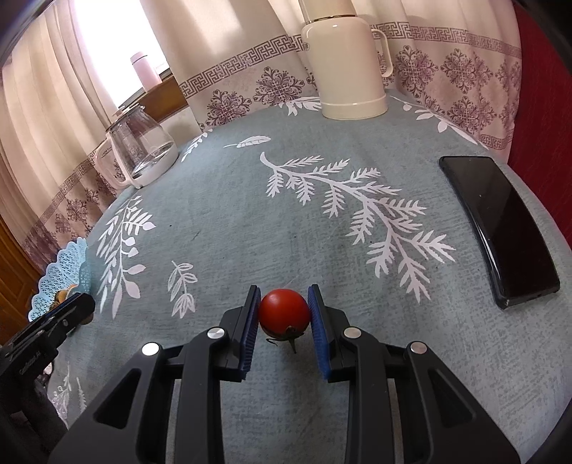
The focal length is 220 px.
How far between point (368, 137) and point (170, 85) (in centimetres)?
61.6

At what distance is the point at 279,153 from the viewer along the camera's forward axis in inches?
11.50

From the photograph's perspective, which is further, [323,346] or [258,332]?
[258,332]

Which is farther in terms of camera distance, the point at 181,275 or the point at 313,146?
the point at 313,146

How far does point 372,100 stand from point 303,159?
179 millimetres

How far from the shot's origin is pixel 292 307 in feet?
0.340

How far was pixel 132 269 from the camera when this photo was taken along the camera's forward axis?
0.781 ft

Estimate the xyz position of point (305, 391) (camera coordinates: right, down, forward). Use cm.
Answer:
(1.2, 8.7, 10.0)

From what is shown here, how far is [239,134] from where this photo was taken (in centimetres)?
42.0

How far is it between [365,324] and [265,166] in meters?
0.229

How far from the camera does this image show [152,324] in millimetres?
168

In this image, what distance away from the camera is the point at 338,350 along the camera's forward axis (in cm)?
7.0

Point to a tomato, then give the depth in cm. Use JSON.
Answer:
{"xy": [284, 311], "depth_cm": 10.2}

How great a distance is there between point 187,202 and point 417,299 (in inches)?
11.73

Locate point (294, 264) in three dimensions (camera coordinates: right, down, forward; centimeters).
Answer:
(0.8, 2.2, 16.6)

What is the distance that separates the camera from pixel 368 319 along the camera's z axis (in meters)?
0.120

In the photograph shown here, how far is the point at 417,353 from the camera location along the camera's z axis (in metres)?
0.059

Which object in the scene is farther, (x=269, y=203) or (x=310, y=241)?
(x=269, y=203)
